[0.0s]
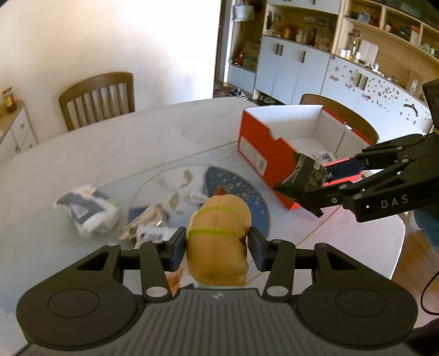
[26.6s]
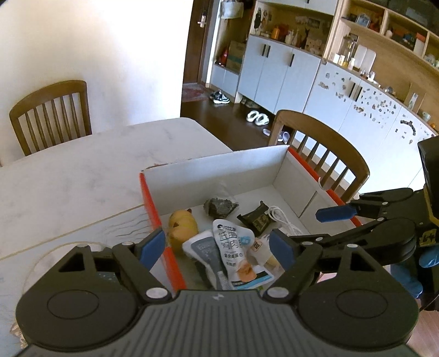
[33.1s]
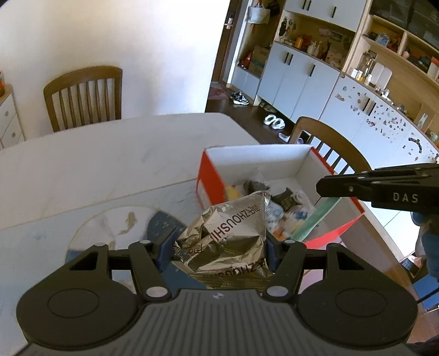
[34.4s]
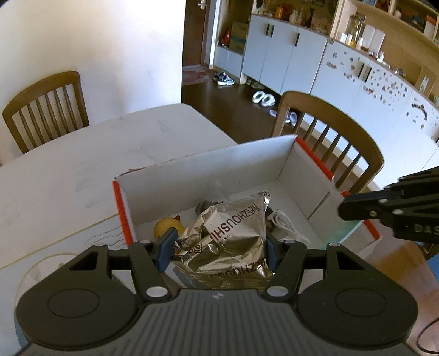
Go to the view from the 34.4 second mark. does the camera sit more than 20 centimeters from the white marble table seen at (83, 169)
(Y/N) Y
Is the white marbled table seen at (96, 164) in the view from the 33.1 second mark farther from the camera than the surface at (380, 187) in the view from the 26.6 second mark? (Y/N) N
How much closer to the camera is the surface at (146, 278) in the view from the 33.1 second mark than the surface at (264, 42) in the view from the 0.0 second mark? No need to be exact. 205 centimeters
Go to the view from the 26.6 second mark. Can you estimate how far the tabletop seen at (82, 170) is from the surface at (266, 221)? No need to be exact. approximately 40 centimeters
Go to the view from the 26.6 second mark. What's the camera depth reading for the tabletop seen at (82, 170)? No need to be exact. approximately 39 centimeters
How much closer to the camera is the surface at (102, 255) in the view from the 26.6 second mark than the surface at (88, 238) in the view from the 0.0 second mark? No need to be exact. 20 centimeters
